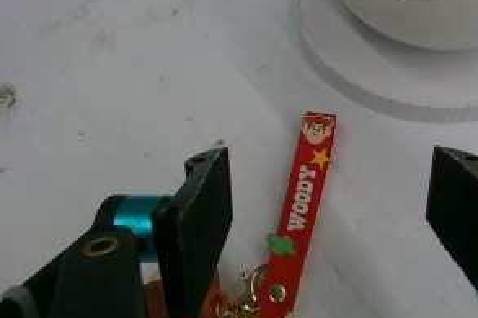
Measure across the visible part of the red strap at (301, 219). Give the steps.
Physical size ≈ 1.6 cm
Edges: (282, 215), (313, 223)
Apparent size = √((313 - 282)² + (223 - 215)²) = 32 px
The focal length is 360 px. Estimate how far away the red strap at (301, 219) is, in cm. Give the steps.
Depth = focal length × physical size / apparent size = 360 × 1.6 / 32 = 18.0 cm
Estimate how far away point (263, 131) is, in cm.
20.2
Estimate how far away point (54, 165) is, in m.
0.207
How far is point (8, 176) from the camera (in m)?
0.207
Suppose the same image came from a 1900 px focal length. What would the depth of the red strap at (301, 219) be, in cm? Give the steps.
Depth = focal length × physical size / apparent size = 1900 × 1.6 / 32 = 95.0 cm
